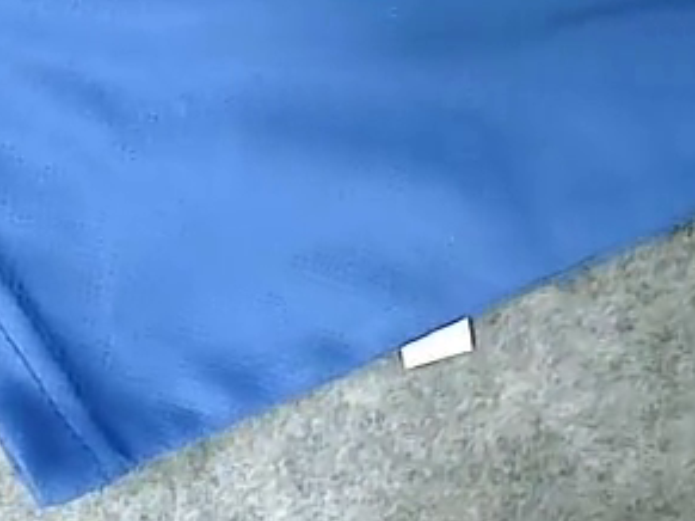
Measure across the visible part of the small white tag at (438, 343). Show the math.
Physical size ≈ 1.4 cm
Edges: (402, 355), (473, 333)
Size in the image = √((473 − 402)² + (355 − 333)²) = 74 px
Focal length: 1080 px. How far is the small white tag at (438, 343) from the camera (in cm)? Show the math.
Depth = focal length × physical size ÷ size in the image = 1080 × 1.4 ÷ 74 = 20.4 cm
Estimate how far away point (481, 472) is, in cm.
22.4
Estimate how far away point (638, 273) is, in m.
0.21
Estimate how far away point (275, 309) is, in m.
0.21
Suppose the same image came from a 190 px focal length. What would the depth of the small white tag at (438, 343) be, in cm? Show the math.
Depth = focal length × physical size ÷ size in the image = 190 × 1.4 ÷ 74 = 3.6 cm
